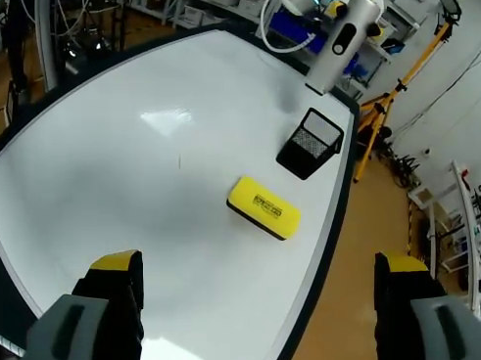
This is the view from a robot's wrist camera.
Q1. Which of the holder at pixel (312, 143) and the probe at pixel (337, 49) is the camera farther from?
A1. The holder.

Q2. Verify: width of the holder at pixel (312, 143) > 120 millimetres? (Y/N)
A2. N.

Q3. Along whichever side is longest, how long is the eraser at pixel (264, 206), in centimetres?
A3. 11.4 centimetres.

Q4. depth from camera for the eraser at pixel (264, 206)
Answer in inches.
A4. 11.6 inches.

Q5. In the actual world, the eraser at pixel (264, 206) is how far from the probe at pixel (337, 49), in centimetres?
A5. 26.4 centimetres.

